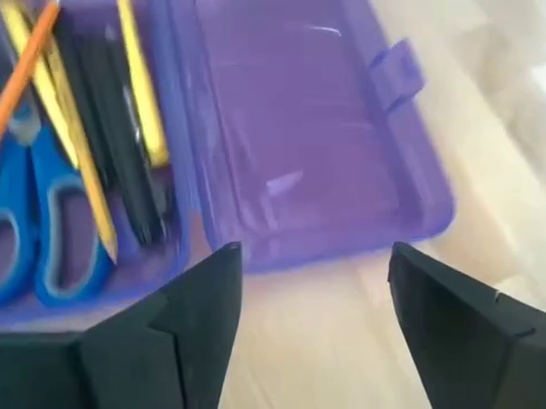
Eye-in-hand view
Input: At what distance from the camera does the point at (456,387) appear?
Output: 72mm
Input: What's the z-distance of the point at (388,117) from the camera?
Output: 235mm
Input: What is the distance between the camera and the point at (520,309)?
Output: 66mm
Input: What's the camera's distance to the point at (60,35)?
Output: 213mm
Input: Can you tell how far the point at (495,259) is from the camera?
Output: 210mm
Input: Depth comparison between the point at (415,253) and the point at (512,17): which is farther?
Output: the point at (512,17)
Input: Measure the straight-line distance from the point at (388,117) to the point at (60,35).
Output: 202mm
